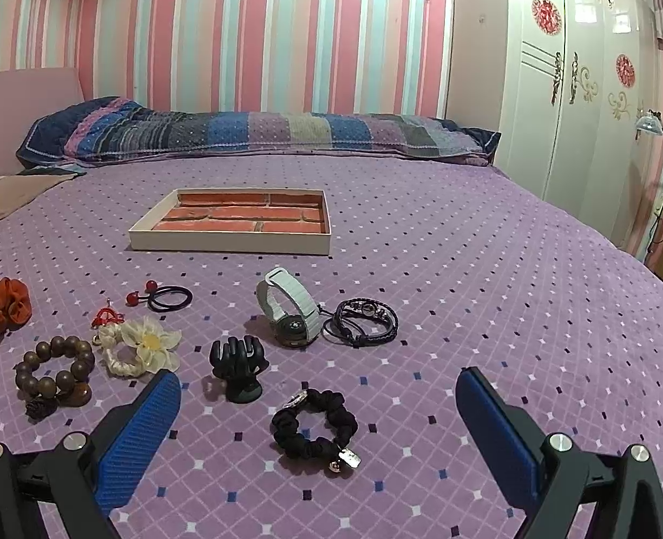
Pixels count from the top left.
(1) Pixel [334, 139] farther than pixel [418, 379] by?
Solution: about 98.0 centimetres
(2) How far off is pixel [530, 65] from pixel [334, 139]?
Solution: about 109.9 centimetres
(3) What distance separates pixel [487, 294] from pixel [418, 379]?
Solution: about 22.3 centimetres
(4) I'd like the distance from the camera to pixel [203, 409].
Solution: about 24.8 centimetres
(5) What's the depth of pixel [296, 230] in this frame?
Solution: about 59.5 centimetres
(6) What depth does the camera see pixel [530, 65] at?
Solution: about 120.9 centimetres
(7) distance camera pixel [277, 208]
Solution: about 69.0 centimetres
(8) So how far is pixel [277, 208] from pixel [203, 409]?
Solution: about 50.7 centimetres
